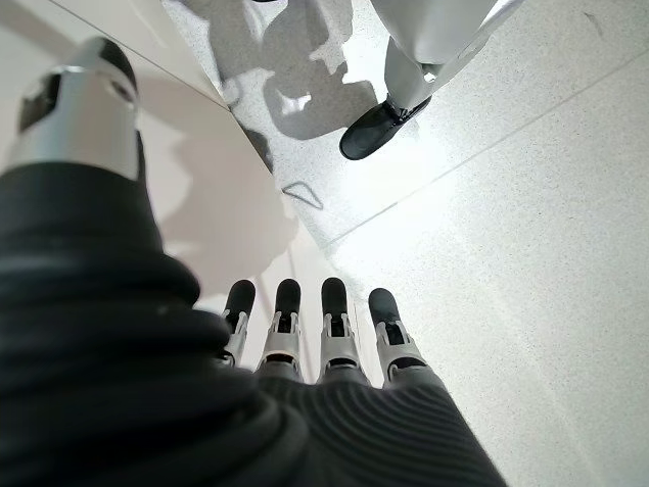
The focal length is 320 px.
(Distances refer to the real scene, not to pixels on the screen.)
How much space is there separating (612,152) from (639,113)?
0.256 feet

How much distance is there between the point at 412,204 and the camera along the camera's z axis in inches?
24.63

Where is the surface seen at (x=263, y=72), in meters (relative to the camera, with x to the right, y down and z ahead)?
(-0.114, -0.316, 0.578)

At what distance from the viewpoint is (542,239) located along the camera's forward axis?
64.0 centimetres

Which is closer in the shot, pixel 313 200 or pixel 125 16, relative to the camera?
pixel 125 16

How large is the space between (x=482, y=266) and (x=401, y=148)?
0.273 metres

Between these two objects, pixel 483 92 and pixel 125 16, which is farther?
pixel 483 92

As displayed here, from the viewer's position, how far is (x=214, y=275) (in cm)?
19.7

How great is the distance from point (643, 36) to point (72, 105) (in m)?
0.861

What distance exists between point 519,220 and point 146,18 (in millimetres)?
669

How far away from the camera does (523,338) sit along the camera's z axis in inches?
25.91

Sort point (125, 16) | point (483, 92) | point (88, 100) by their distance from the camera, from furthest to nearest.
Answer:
point (483, 92) > point (125, 16) > point (88, 100)

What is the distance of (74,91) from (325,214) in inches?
22.10

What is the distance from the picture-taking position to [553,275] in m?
0.648

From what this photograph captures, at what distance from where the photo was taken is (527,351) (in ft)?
2.166

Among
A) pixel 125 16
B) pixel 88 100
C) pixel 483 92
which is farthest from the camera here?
pixel 483 92

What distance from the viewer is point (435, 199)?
62.5cm

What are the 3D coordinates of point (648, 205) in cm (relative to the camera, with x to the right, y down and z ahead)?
(58.0, -7.1, 63.3)

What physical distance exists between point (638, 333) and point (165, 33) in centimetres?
93.8

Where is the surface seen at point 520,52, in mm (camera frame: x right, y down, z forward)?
(342, -337, 587)

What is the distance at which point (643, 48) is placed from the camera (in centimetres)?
58.7

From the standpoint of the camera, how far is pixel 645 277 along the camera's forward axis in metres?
0.651

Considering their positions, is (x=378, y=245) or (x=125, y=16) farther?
(x=378, y=245)
